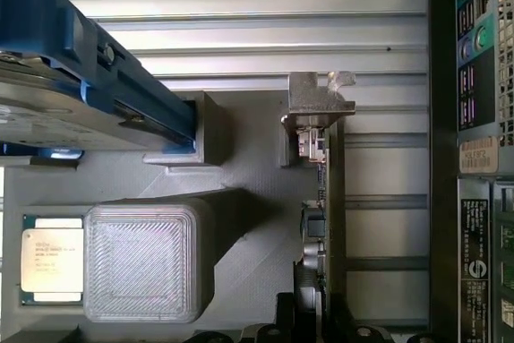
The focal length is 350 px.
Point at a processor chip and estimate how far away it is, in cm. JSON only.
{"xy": [52, 252], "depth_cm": 20.7}
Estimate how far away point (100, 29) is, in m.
0.096
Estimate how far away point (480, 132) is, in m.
0.181
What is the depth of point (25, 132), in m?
0.157
